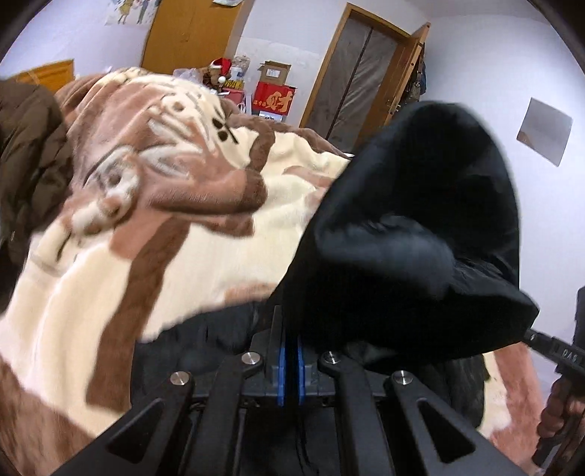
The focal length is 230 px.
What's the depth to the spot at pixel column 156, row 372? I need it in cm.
Approximately 16.4 centimetres.
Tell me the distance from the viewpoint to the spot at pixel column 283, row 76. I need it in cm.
Approximately 193.8 centimetres.
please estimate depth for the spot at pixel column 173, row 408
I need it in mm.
Approximately 45 millimetres.
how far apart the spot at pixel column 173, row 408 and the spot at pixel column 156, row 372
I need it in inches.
Approximately 6.8 inches.
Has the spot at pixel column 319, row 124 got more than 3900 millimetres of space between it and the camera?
Nope.
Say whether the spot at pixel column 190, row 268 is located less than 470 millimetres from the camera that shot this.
Yep.
